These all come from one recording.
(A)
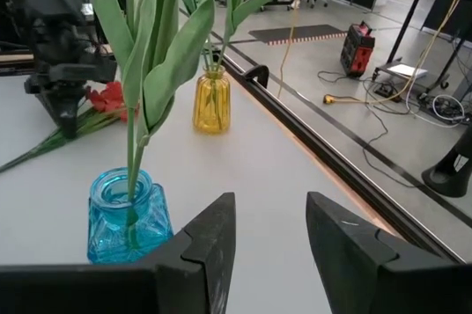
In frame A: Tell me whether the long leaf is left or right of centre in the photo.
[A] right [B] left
[B] left
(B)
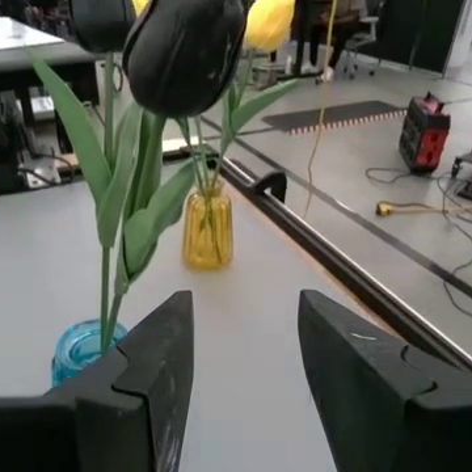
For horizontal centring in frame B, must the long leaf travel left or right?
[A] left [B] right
[B] right
